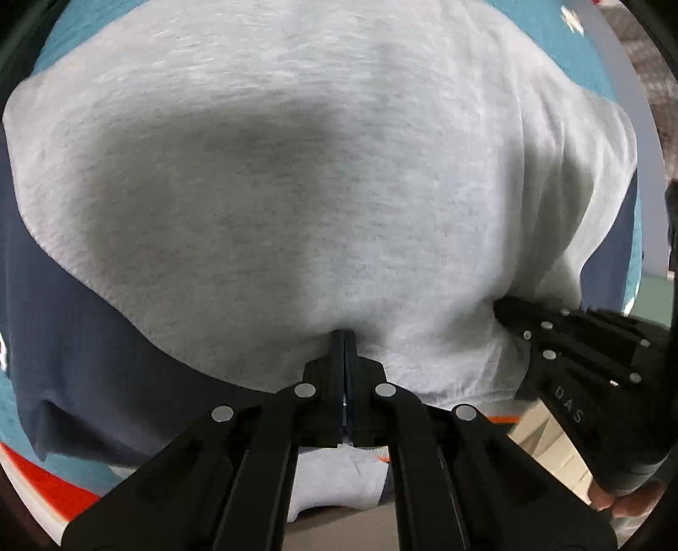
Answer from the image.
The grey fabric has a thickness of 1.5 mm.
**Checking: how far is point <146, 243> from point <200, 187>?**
3.2 cm

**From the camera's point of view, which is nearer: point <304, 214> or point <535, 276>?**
Point <304, 214>

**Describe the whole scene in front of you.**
A light grey piece of fabric with dark navy parts fills most of the view, lying over a teal patterned cloth. My black gripper jaws are at the bottom centre, and another black gripper marked 'DAS' is at the right, against the fabric. A bit of a person's fingers shows at the lower right.

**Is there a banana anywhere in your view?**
No, there is no banana in view.

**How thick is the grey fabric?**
The grey fabric is 1.5 mm thick.

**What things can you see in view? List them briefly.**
Grey and navy fabric, black grippers, teal patterned cloth, fingertips.

